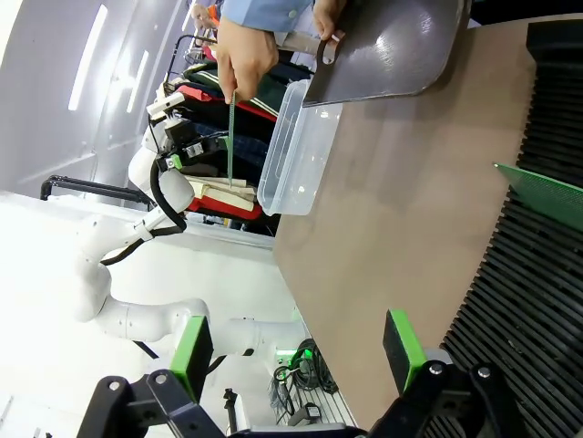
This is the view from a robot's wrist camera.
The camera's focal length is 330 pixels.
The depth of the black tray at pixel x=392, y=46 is 0.38 m.
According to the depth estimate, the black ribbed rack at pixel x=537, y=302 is 0.21 m from the camera.
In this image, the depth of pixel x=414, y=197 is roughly 0.43 m.
